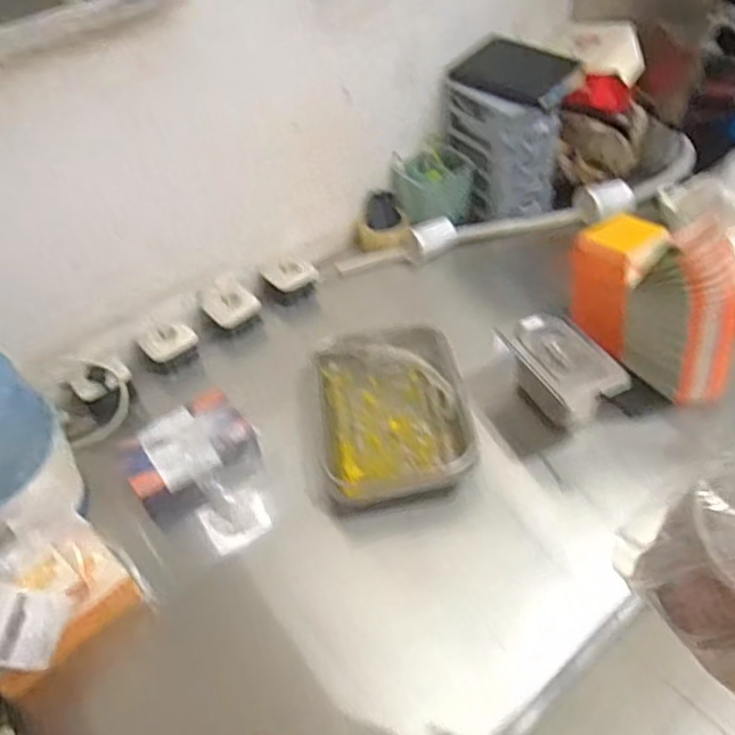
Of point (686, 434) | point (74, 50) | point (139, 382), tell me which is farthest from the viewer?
point (139, 382)

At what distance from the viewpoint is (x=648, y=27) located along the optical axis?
4.237ft

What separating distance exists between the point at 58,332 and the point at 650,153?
1.195 m

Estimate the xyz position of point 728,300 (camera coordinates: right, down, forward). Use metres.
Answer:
(0.490, -0.091, 0.903)

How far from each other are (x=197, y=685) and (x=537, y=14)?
1352mm

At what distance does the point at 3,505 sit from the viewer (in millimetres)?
834

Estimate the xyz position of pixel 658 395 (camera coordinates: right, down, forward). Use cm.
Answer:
(44.6, 4.4, 102.5)

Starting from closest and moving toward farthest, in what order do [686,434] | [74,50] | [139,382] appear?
[74,50] < [686,434] < [139,382]

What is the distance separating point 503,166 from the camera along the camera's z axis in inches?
49.24

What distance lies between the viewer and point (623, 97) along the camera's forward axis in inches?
51.88

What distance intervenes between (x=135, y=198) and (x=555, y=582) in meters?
0.814

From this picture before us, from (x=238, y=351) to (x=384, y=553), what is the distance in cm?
47.5

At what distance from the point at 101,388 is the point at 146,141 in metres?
0.379

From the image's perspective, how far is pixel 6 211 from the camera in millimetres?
923

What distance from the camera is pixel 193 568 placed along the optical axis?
101.4cm

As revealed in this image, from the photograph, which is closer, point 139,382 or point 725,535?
point 725,535

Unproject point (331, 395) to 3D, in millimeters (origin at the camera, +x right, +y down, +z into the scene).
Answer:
(-56, 45, 1067)

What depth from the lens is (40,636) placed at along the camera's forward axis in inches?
30.16

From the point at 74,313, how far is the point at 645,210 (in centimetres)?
104.0

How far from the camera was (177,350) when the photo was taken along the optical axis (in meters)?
1.145

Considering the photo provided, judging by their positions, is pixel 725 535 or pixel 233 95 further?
pixel 233 95

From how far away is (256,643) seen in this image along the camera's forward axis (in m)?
1.068

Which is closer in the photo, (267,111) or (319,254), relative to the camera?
(267,111)
